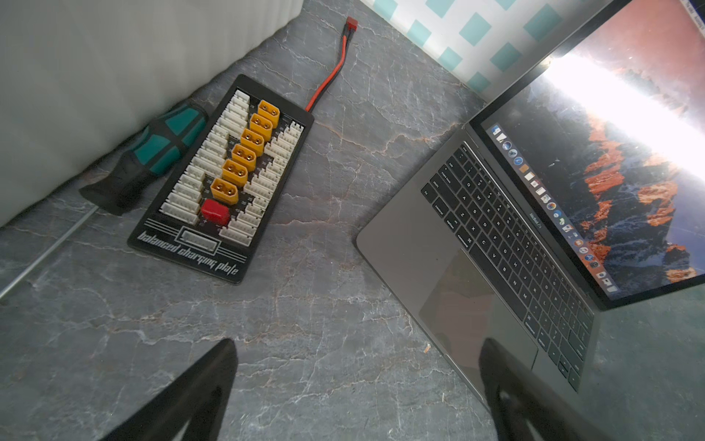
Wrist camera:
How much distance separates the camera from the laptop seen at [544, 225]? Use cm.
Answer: 31.6
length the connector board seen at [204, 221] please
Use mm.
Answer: 140
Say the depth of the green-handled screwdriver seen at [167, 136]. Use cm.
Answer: 15.9
